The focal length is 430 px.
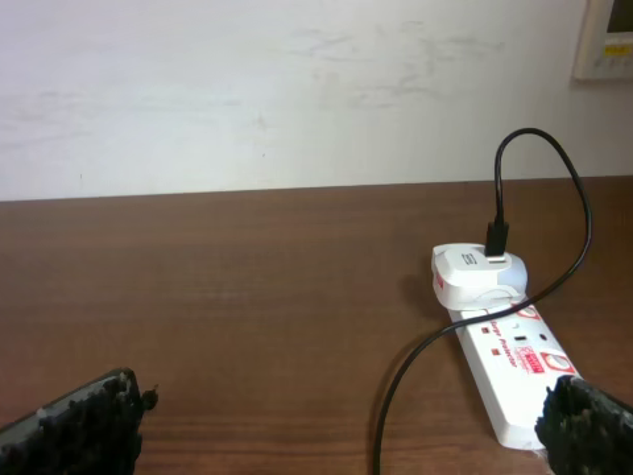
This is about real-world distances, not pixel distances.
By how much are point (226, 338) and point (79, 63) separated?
41.4 centimetres

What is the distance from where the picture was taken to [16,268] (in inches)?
19.04

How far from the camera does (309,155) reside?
0.597 meters

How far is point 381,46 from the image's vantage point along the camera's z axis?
52.8 centimetres

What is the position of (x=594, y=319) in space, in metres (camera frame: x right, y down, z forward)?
(0.236, 0.070, 0.345)

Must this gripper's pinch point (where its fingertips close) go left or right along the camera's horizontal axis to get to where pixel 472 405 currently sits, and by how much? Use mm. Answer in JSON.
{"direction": "right", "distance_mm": 100}

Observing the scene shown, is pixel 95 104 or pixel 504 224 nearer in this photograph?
pixel 504 224

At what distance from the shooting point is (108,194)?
0.633m

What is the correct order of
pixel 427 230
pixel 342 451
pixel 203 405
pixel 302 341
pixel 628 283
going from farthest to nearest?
pixel 427 230
pixel 628 283
pixel 302 341
pixel 203 405
pixel 342 451

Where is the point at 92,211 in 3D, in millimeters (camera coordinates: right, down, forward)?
(-299, -35, 597)

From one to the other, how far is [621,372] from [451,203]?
295mm

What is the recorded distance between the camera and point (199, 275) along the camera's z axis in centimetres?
44.8

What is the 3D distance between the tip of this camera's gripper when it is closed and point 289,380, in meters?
0.236

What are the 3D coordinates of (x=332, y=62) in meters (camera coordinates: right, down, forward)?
(0.022, -0.220, 0.538)

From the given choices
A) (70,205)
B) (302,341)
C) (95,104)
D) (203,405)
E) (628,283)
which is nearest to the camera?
(203,405)

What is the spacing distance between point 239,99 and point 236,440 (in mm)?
423

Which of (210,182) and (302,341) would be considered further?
(210,182)

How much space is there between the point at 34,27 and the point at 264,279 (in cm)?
41.9

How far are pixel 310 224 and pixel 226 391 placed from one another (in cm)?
25.4

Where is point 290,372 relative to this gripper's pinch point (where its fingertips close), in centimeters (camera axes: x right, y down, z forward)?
(-2.6, 6.7, 23.0)

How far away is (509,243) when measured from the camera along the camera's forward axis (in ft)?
1.510

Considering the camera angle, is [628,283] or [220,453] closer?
[220,453]

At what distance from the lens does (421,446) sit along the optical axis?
0.861ft

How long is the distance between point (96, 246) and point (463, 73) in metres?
0.497

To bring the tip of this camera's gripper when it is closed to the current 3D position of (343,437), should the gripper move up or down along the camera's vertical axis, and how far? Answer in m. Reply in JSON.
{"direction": "down", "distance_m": 0.094}

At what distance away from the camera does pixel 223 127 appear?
1.908 feet

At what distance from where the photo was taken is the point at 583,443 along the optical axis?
3.09 inches
